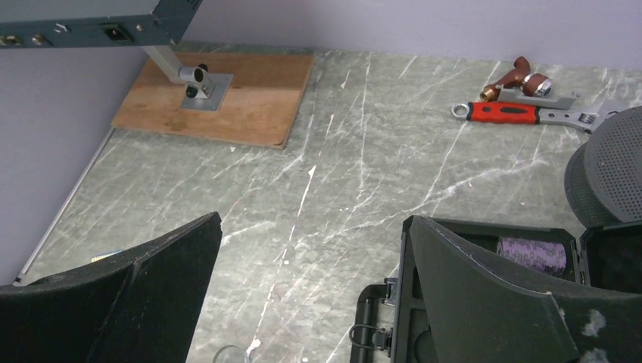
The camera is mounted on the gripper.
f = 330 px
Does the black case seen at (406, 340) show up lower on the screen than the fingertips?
yes
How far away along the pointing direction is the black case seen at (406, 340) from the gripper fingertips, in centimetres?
2.5 cm
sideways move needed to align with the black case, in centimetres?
10.3 cm to the right
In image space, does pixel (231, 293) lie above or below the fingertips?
below
